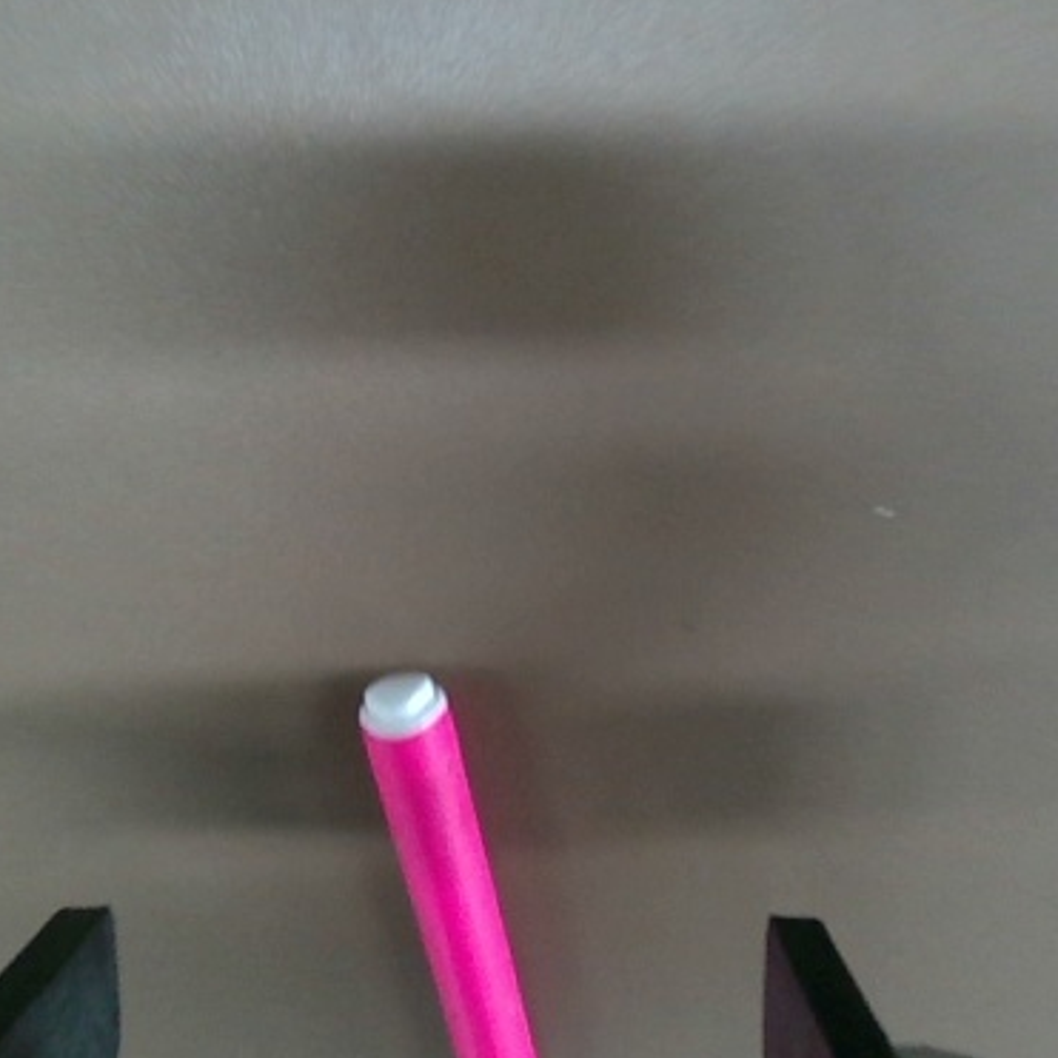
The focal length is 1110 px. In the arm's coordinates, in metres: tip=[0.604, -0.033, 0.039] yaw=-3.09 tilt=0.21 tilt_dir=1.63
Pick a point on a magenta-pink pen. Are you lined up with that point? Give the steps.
Magenta-pink pen: at (412, 740)
Going straight down, the gripper lands at: (459, 815)
Error right in the picture ~ -0.007 m
Error up in the picture ~ 0.015 m
Picture right, in the arm's axes = (cos(yaw), sin(yaw)) = (cos(-3.09), sin(-3.09)) = (-0.999, -0.052)
Picture up, in the arm's axes = (-sin(yaw), cos(yaw)) = (0.052, -0.999)
Move = error right * picture right + error up * picture up = -0.007 * (-0.999, -0.052) + 0.015 * (0.052, -0.999) = (0.008, -0.015) m
Target = tip + move = (0.604, -0.033) + (0.008, -0.015) = (0.612, -0.048) m
Length of the move = sqrt(0.008**2 + (-0.015)**2) = 0.017 m
Lined up (within 0.02 m)? 0.017 < 0.02, so yes
